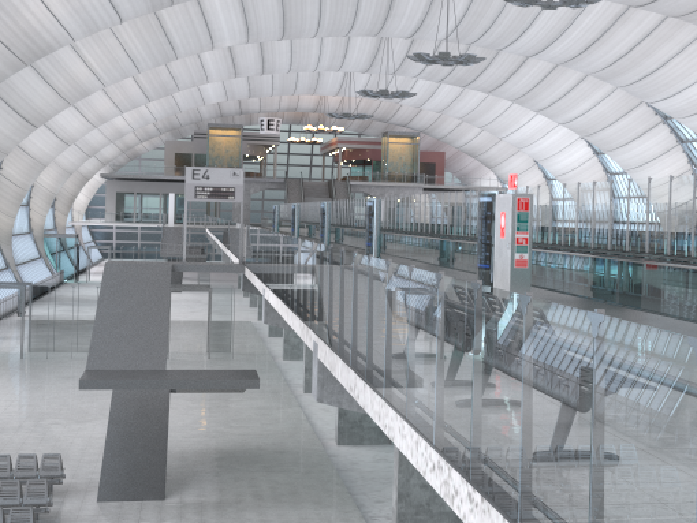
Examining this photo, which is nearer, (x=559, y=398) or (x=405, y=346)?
(x=559, y=398)

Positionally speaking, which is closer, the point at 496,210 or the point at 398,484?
the point at 496,210

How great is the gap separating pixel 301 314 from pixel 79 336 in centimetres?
3811

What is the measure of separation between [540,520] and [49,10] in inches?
1711

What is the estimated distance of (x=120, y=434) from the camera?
29943mm

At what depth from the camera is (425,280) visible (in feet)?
25.4

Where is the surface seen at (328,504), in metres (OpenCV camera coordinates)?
(-0.40, 5.34, 27.07)

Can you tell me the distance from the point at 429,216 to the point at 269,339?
2501 centimetres

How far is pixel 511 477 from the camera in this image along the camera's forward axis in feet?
18.3

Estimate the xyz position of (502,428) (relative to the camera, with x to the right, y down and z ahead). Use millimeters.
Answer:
(735, 796, 5774)

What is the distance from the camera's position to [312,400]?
4265 centimetres

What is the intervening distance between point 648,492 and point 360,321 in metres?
6.82

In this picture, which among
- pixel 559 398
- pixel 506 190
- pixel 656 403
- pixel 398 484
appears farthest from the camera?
pixel 506 190

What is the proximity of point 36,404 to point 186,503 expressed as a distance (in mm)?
14799

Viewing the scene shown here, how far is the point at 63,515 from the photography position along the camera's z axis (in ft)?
85.5

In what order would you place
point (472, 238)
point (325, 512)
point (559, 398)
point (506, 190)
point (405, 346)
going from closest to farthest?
1. point (559, 398)
2. point (405, 346)
3. point (325, 512)
4. point (506, 190)
5. point (472, 238)

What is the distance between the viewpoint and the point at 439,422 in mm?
7229

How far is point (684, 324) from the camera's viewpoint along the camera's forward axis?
14.9 meters

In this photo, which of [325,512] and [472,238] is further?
[472,238]

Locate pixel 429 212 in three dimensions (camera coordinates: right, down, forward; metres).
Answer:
(2.67, -1.61, 39.63)

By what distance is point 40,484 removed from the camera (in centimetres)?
2553

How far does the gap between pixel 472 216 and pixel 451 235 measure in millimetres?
1431

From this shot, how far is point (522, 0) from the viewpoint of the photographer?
139 ft
